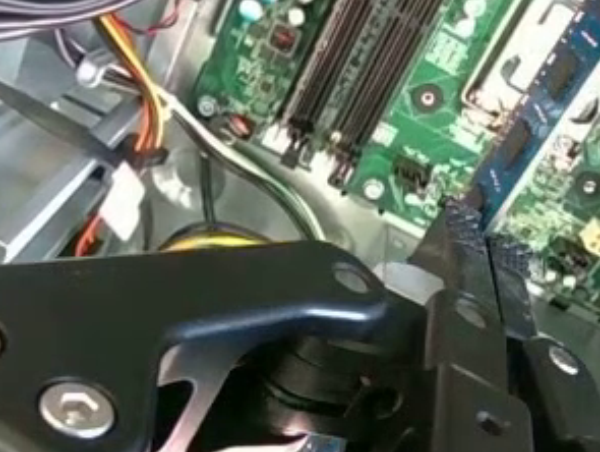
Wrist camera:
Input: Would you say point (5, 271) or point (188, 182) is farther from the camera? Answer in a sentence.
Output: My answer is point (188, 182).
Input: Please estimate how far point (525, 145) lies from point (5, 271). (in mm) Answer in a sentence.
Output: The distance is about 117 mm.
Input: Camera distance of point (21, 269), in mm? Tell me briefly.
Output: Close to 92 mm.
